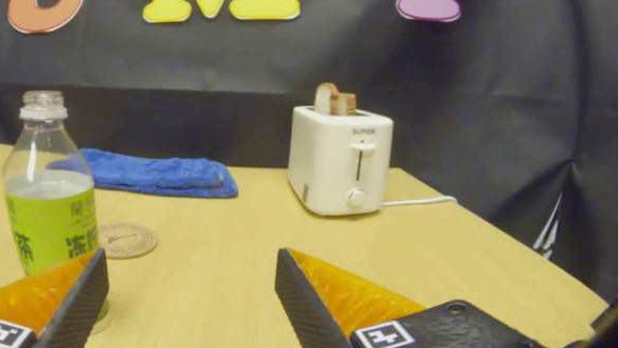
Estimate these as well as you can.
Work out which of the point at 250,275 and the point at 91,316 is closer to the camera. That's the point at 91,316.
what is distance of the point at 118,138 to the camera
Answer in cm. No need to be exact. Its depth is about 69 cm.
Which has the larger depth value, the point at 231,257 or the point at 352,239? That's the point at 352,239.
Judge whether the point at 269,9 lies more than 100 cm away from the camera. No.
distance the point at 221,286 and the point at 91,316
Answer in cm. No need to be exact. ~22 cm
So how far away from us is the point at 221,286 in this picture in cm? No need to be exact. Somewhere near 32 cm.
